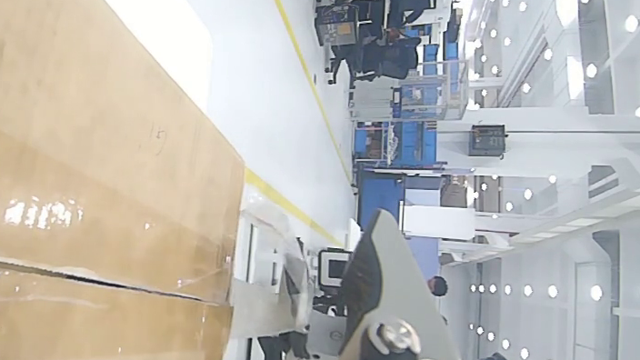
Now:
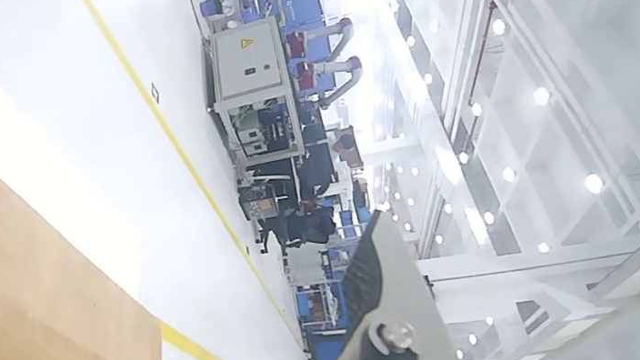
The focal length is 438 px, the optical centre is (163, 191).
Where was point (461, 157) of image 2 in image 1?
out of view
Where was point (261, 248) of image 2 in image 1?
[329, 78]
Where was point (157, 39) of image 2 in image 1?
out of view
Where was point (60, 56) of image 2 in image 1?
out of view
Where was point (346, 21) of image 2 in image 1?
out of view
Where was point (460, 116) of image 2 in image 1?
out of view
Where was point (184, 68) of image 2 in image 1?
out of view
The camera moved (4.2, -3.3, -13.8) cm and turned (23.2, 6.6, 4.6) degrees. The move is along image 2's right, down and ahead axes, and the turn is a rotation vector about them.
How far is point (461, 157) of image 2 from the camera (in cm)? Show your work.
Same point in image 1: out of view, so can't triangulate
Estimated depth ≈ 722.1 cm
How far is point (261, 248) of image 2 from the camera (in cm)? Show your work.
Same point in image 1: (329, 78)
Lens distortion: small
With the camera's turn undone = (329, 78) rotated by (-23.2, -6.6, -4.6) degrees = (268, 249)
Parallax in x = 268 - 261 = 7 px, too small to triangulate
Estimated depth ≈ 624.1 cm
